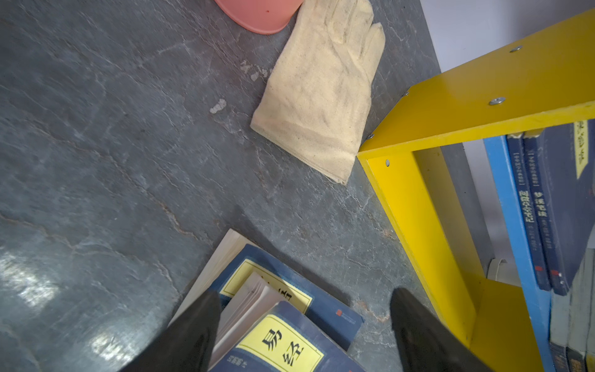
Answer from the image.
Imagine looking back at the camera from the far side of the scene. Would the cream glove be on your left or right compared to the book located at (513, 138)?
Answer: Right.
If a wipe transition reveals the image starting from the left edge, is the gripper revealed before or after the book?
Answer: Before.
